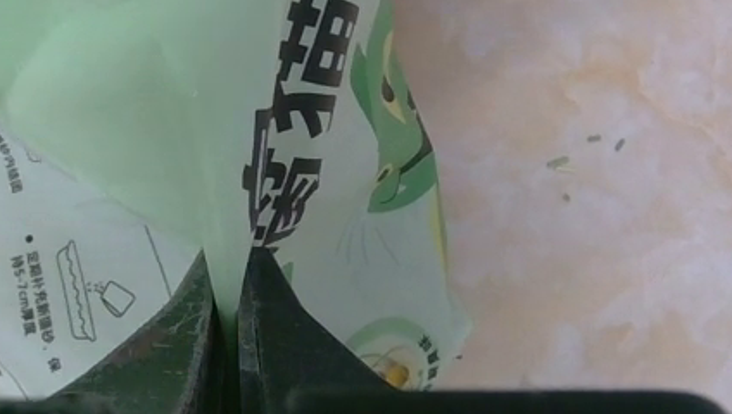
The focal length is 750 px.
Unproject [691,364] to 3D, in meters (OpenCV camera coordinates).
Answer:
(0.121, 0.059, 0.306)

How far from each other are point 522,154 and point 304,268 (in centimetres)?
15.8

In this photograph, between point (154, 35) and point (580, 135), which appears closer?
point (154, 35)

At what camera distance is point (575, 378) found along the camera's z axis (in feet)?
0.983

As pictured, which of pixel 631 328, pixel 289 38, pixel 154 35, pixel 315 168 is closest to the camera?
pixel 154 35

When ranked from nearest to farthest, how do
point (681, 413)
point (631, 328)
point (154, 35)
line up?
point (681, 413)
point (154, 35)
point (631, 328)

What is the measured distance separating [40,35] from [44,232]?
0.063m

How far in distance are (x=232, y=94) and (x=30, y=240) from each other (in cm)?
8.6

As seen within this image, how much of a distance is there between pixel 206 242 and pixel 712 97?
264 millimetres

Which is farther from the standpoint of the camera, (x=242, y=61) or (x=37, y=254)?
(x=37, y=254)

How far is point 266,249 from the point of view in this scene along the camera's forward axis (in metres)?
0.144

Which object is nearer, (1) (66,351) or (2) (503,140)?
(1) (66,351)

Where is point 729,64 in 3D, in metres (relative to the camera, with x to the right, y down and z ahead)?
(0.146, -0.059, 0.321)

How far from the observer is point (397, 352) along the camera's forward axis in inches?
8.89

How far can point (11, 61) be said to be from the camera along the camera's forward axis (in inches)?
4.94

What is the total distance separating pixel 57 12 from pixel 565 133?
231 millimetres

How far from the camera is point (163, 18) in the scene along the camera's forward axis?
0.347 feet

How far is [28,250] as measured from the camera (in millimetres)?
170

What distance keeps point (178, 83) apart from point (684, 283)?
0.255m

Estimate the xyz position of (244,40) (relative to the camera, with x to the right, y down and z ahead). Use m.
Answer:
(-0.019, -0.026, 0.112)

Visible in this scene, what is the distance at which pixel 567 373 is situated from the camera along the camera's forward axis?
0.300 m

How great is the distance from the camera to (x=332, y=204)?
0.170 meters

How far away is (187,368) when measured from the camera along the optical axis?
0.085 metres
